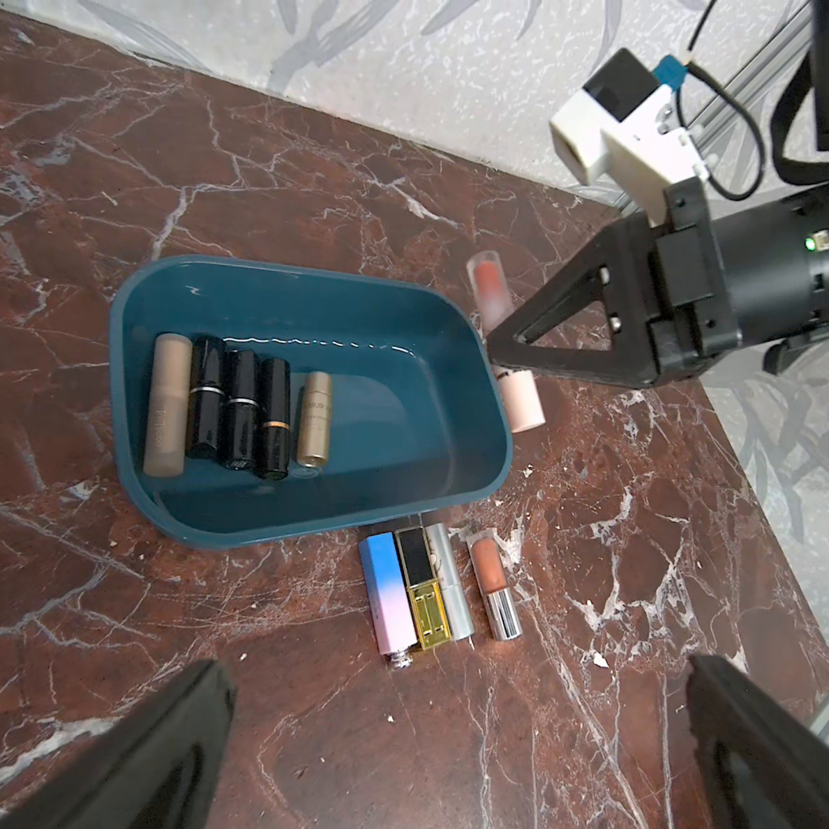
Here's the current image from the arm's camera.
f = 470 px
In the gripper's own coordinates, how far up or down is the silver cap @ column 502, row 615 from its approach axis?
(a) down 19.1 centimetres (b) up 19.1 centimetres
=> (a)
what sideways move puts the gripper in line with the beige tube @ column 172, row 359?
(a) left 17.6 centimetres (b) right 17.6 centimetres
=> (a)
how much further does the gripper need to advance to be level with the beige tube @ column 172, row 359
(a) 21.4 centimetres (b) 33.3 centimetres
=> (a)
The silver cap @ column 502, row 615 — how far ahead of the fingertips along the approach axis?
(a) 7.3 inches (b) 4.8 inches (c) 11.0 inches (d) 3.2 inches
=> (a)
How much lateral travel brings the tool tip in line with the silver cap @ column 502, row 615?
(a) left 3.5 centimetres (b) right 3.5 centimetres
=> (b)
